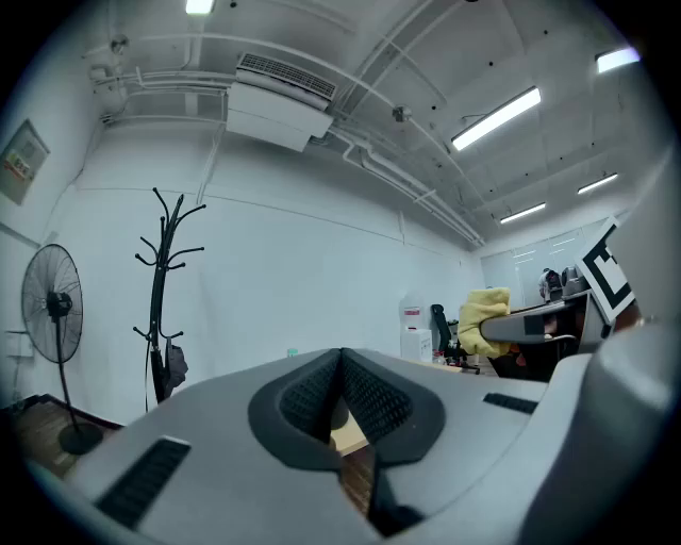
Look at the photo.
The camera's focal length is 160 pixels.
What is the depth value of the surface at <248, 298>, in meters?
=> 1.274 m
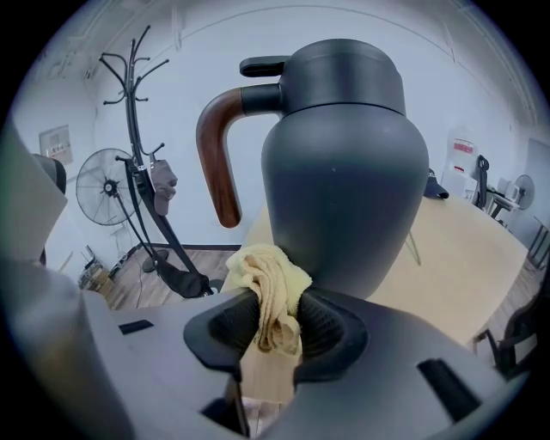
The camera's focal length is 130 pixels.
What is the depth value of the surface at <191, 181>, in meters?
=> 1.075 m
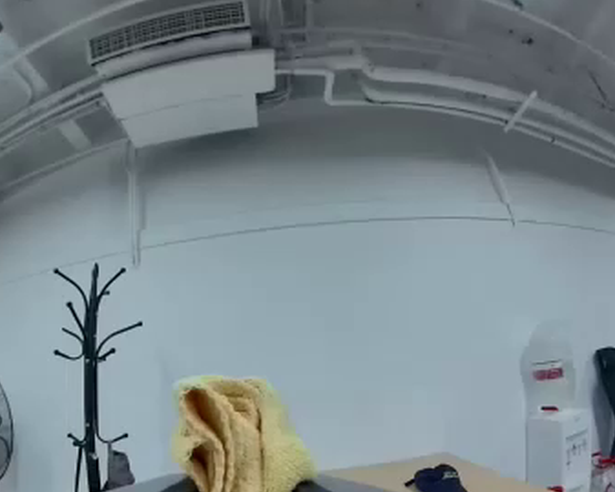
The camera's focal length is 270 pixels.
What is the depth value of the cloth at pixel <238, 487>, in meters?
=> 0.069 m
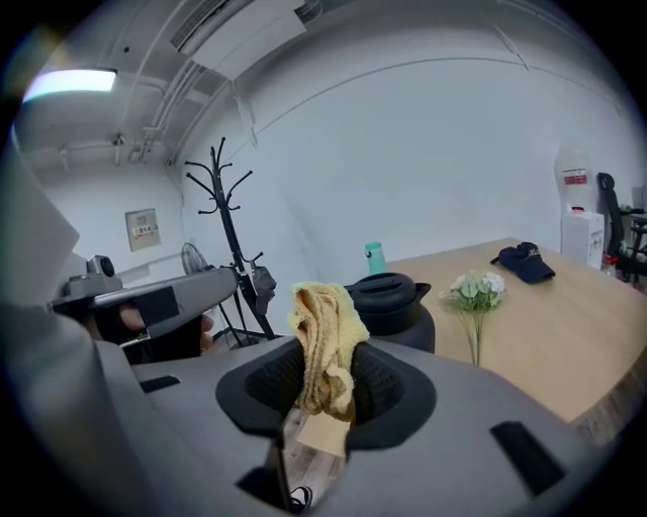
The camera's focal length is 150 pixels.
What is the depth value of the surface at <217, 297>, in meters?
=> 0.105 m
